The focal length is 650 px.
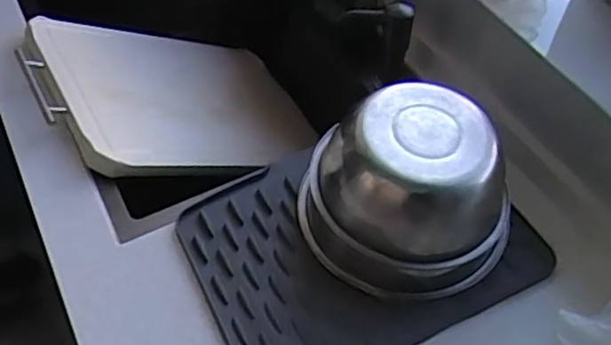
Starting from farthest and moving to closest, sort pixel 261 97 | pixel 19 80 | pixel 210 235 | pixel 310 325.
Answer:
pixel 261 97 → pixel 19 80 → pixel 210 235 → pixel 310 325

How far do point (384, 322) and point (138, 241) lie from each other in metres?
0.283

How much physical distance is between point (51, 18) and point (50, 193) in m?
0.314

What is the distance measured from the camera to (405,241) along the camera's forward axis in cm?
62.4

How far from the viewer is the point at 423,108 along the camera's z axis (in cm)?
65.3

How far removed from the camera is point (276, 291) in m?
0.680

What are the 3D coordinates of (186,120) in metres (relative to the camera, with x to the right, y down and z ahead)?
(-0.164, -0.072, 0.895)

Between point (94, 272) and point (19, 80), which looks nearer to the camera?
point (94, 272)

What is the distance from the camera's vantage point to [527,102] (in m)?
0.865

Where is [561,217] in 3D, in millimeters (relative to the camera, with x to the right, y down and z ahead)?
(295, 52, 747)

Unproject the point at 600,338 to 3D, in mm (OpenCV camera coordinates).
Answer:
(261, 147, 573)

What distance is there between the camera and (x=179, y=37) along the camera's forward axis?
3.606 feet

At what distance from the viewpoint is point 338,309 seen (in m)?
0.665

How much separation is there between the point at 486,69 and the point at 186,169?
0.424 metres

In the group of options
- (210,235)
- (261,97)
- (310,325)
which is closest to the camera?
(310,325)

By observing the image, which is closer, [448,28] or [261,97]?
[448,28]

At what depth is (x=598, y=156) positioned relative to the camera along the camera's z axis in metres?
0.837

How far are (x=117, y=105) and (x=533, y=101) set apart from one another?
1.814ft

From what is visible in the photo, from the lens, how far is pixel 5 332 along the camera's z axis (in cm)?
139.6

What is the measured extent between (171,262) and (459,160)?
1.058 ft

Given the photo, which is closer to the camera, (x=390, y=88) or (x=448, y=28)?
(x=390, y=88)

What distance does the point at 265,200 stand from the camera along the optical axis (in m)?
0.746

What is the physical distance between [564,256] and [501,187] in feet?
0.441
